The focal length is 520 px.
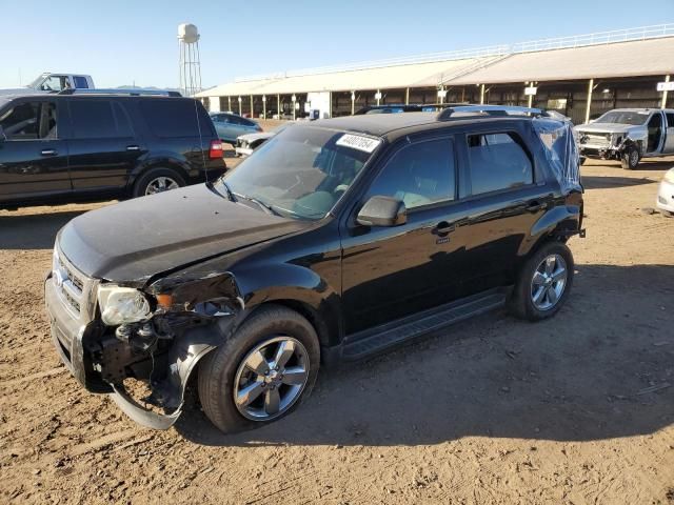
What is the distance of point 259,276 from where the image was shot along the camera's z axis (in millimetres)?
3016

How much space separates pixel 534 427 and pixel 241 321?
78.8 inches

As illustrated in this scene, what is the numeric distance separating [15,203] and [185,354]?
19.9 feet

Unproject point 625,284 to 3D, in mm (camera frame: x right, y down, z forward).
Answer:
(3301, 368, 5996)

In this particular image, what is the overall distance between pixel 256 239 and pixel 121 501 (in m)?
1.57

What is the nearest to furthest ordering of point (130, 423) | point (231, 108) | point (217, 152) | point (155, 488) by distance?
point (155, 488), point (130, 423), point (217, 152), point (231, 108)

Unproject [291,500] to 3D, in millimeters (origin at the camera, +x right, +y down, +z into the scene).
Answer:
(-238, 1291, 2723)

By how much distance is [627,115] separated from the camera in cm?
1783

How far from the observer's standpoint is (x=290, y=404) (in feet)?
11.0

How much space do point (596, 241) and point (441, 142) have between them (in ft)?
16.0

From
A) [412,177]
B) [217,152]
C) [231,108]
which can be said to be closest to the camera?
[412,177]

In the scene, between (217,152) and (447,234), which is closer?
(447,234)

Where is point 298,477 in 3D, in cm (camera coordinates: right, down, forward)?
(-21, 124, 288)

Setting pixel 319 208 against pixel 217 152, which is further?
pixel 217 152

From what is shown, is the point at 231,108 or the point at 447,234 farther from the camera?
the point at 231,108

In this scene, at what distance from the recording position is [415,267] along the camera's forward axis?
12.6 ft

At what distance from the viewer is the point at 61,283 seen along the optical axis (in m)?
3.27

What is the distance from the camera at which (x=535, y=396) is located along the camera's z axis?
3734 mm

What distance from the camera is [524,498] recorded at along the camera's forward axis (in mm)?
2783

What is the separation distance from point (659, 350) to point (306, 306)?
3191mm

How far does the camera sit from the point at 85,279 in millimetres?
2947

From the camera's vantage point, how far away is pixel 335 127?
4.23 m

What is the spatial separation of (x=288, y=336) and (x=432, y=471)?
1137 millimetres
